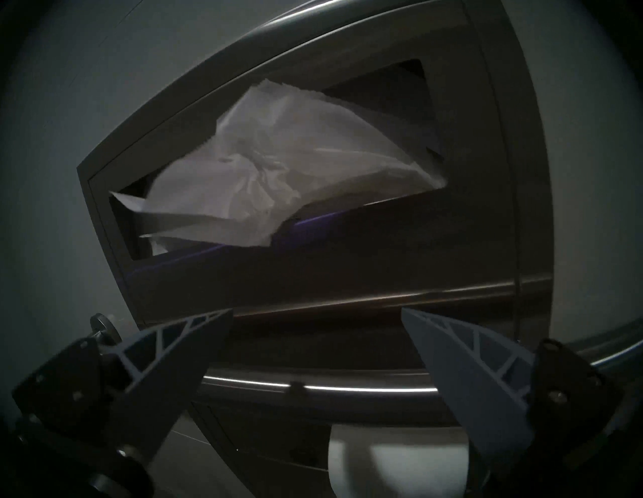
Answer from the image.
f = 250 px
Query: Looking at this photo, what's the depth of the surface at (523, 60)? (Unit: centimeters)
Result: Estimated at 10.3 centimeters.
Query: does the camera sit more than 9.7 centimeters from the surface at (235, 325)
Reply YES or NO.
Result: YES
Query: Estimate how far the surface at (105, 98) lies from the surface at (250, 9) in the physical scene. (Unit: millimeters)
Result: approx 191 millimeters
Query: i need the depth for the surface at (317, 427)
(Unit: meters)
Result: 0.247 meters, roughly.
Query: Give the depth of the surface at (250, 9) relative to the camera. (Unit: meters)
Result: Looks like 0.144 meters.
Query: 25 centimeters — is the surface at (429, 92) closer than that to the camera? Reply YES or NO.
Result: YES
